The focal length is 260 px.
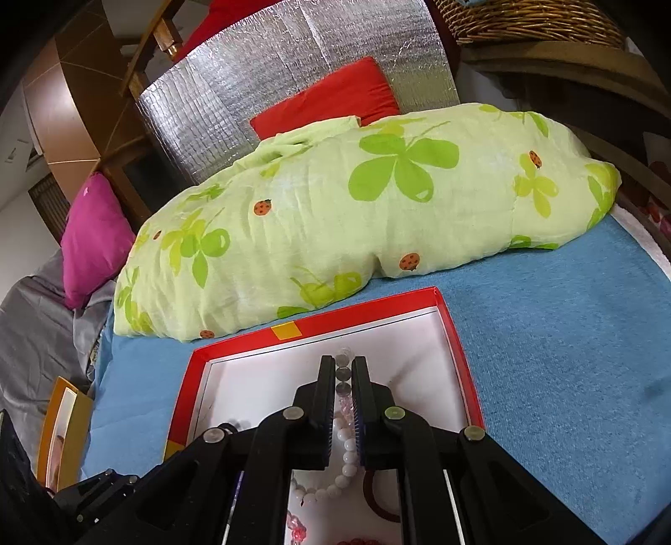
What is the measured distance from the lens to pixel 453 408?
151mm

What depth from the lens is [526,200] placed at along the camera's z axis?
0.178 meters

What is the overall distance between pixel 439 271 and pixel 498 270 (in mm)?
60

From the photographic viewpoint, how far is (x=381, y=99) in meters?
0.526

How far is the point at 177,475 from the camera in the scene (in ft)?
0.158

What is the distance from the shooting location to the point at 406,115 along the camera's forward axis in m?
0.240

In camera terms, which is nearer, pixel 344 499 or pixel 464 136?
pixel 344 499

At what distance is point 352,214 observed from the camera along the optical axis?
0.206 metres

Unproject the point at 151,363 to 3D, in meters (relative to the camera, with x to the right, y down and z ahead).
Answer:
(-0.319, 0.114, 0.340)

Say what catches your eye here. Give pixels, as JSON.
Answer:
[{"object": "clear beads", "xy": [343, 373]}]

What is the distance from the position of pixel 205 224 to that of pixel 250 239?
0.076 m

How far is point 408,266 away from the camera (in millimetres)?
219

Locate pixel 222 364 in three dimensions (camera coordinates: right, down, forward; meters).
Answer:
(-0.132, 0.077, 0.262)

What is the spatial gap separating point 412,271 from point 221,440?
204mm

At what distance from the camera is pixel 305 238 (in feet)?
0.725

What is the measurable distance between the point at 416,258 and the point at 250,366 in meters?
0.190

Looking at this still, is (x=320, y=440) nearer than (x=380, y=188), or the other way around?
(x=320, y=440)

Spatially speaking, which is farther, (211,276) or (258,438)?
(211,276)
